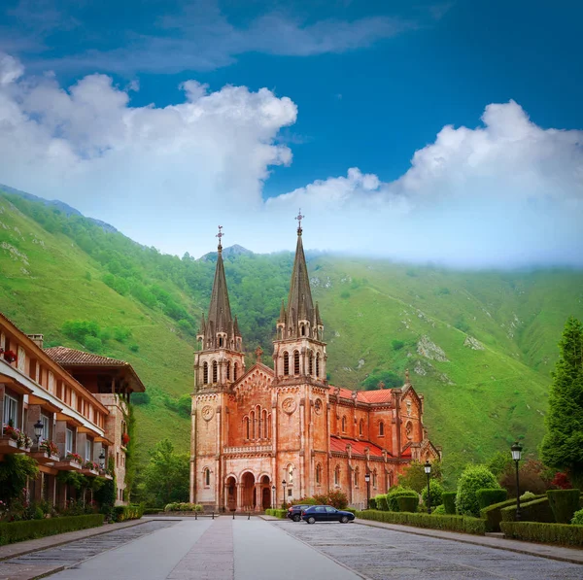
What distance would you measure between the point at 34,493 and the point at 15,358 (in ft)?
33.3

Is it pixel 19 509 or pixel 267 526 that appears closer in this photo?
pixel 19 509

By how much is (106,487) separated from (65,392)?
12330 mm

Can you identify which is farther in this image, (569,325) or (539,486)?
(539,486)

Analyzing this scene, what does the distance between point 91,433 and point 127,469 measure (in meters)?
16.1

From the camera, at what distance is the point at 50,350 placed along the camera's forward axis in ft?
212

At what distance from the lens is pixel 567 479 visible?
47969 millimetres

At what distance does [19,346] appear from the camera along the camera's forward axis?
3812 centimetres

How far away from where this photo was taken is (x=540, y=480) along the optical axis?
6262 centimetres

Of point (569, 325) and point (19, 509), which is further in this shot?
point (569, 325)

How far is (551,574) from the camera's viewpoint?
19.3 metres

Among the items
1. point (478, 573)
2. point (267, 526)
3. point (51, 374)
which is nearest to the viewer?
point (478, 573)

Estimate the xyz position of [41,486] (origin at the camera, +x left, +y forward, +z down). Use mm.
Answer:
(12561, 42438, 9854)

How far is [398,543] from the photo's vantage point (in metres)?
32.0

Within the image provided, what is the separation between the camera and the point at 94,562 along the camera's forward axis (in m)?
23.2

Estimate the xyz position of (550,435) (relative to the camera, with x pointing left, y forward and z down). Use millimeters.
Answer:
(-14245, 46500, 8018)

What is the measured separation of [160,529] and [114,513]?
1298 cm

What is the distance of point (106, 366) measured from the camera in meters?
59.4

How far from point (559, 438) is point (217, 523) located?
27.1m

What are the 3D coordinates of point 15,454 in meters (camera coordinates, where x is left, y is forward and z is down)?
(10.73, 32.81, 6.37)

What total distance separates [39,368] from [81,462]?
23.1 ft

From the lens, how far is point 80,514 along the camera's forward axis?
47.6 m

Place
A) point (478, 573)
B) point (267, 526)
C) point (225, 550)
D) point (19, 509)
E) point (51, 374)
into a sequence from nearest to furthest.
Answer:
point (478, 573)
point (225, 550)
point (19, 509)
point (51, 374)
point (267, 526)
